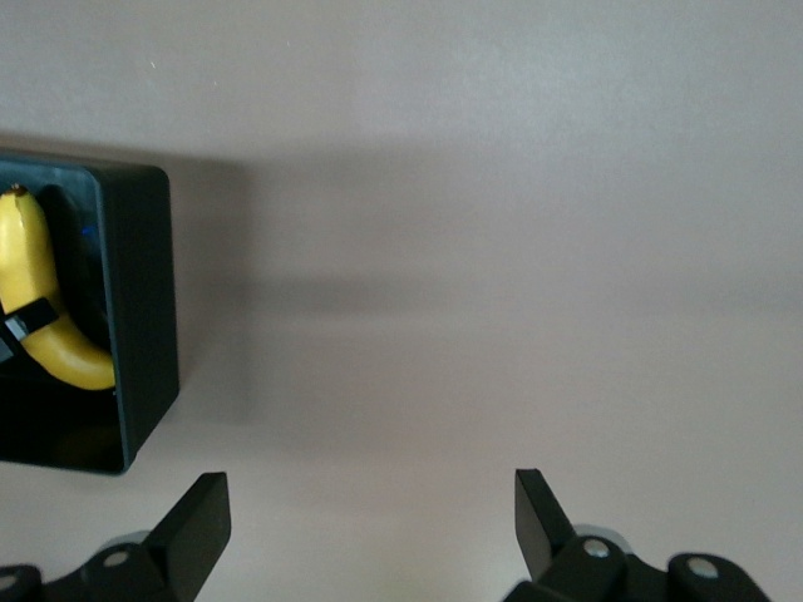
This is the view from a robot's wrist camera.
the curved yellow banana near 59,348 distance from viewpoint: 0.419 m
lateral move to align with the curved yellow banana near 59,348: left: 0.287 m
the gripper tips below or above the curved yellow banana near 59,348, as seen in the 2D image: below
